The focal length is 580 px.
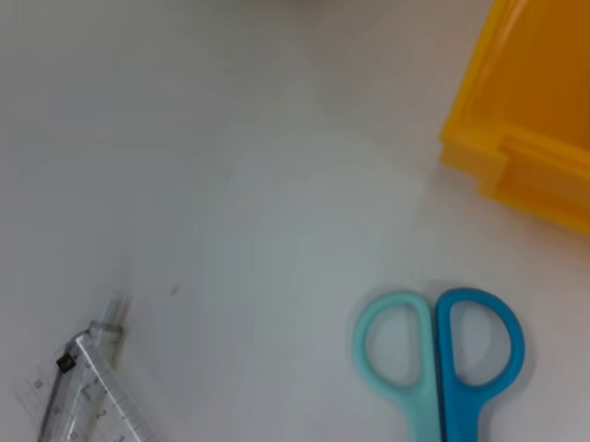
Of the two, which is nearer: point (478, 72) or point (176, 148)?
point (478, 72)

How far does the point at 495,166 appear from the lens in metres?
0.14

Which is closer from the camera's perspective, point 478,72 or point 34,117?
point 478,72

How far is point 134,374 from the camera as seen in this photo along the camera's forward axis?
0.642ft

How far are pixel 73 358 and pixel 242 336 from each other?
0.06 meters

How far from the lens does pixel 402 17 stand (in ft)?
0.70

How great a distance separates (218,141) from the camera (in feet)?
0.69

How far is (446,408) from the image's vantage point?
6.98 inches

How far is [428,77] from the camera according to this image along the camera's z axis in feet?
0.68

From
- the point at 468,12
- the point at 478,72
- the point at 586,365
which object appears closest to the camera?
the point at 478,72

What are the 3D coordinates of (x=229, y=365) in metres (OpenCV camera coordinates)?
(-0.022, 0.048, 0.193)

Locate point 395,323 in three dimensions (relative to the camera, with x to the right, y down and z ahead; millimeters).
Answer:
(33, 34, 191)

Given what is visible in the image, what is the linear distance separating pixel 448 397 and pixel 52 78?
0.18 m

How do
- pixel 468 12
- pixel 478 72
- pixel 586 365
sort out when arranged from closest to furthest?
1. pixel 478 72
2. pixel 586 365
3. pixel 468 12

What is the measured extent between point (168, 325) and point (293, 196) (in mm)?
62

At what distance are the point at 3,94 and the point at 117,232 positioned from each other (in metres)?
0.07

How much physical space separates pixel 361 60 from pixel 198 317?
0.11 metres

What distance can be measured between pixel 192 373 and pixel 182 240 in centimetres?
4.5

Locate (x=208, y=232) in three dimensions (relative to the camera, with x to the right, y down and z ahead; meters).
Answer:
(-0.030, 0.004, 0.204)

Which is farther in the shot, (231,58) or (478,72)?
(231,58)

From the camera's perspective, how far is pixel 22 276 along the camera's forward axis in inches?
8.14

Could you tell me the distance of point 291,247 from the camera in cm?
19.9

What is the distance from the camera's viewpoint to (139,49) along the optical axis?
8.71 inches
